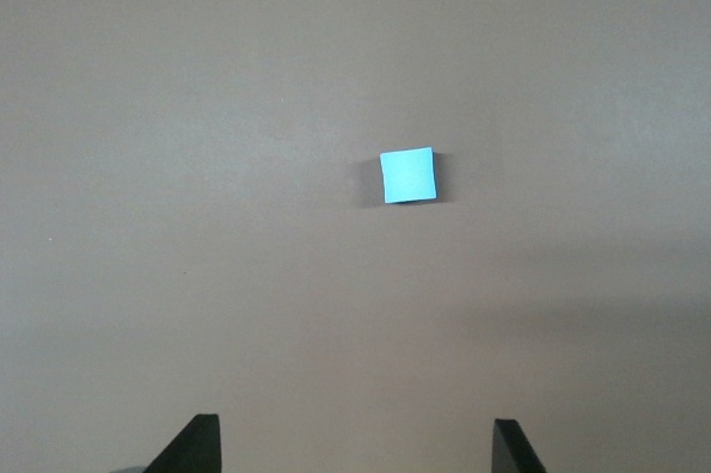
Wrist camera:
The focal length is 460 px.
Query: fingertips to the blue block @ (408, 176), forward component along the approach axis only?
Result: 39.3 centimeters.
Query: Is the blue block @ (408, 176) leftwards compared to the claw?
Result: No.
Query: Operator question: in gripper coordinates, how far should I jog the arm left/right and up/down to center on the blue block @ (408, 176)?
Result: Right by 3.5 centimeters, then up by 13.9 centimeters.
